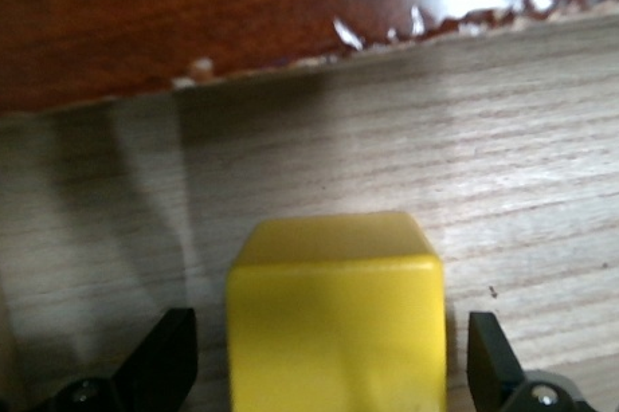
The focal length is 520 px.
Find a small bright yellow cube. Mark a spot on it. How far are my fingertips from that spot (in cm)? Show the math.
Where the fingertips would meet: pixel (337, 329), depth ≈ 16.4 cm
Small bright yellow cube: pixel (336, 313), depth ≈ 11.8 cm
Forward = object depth - fingertip depth = 11.8 - 16.4 = -4.6 cm
Right of the fingertips ≈ 0.3 cm
Down from the fingertips ≈ -2.0 cm
Total distance = √(forward² + right² + down²) = √((-4.6)² + 0.3² + (-2.0)²) = 5.0 cm
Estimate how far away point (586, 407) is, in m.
0.11
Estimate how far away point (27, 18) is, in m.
0.07
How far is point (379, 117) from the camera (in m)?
0.16
